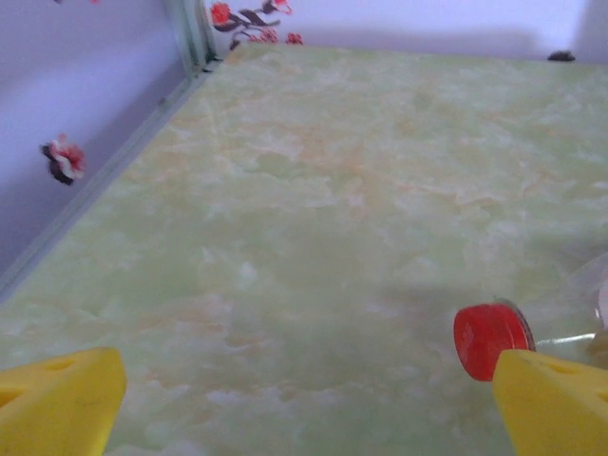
<question>If I'm looking through this camera, how far away is the point at column 558, row 418?</question>
<answer>Relative to the camera, the point at column 558, row 418 sits at a depth of 7.1 centimetres.</answer>
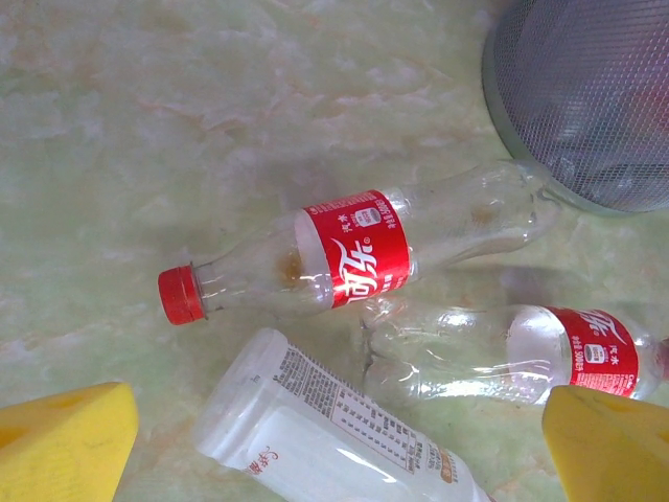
<question>If I'm looking through this camera, how far away is the point at column 424, row 258?</question>
<answer>Relative to the camera, the point at column 424, row 258 sits at a depth of 23.1 centimetres.</answer>
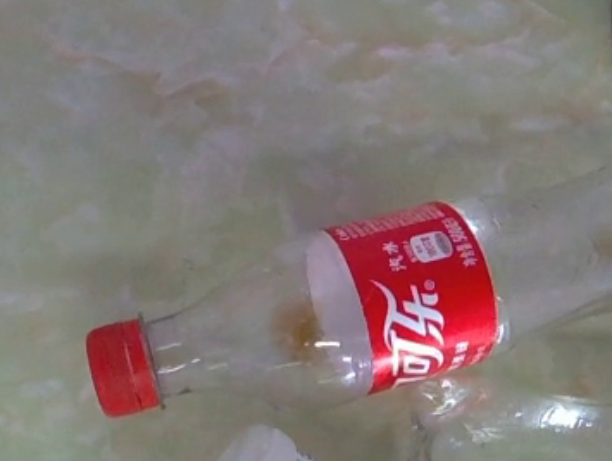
<question>If I'm looking through this camera, how far away is the point at column 83, row 76?</question>
<answer>Relative to the camera, the point at column 83, row 76 sits at a depth of 27.8 centimetres.</answer>
